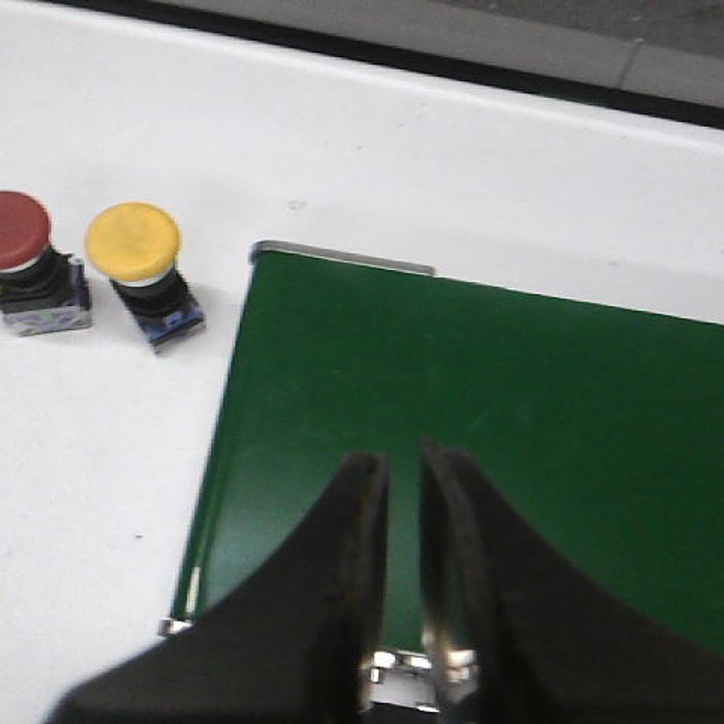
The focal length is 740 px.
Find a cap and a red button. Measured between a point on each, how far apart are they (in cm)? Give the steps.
Cap: pixel (133, 240), depth: about 31.1 cm
Red button: pixel (2, 230), depth: about 30.9 cm
Difference in the image plane: about 5.3 cm
Depth difference = 31.1 - 30.9 = 0.2 cm
Distance = sqrt(difference in the image plane^2 + depth difference^2) = sqrt(5.3^2 + 0.2^2) = 5.3 cm
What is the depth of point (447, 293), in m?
0.322
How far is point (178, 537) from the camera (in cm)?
33.1
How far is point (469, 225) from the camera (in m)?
0.420
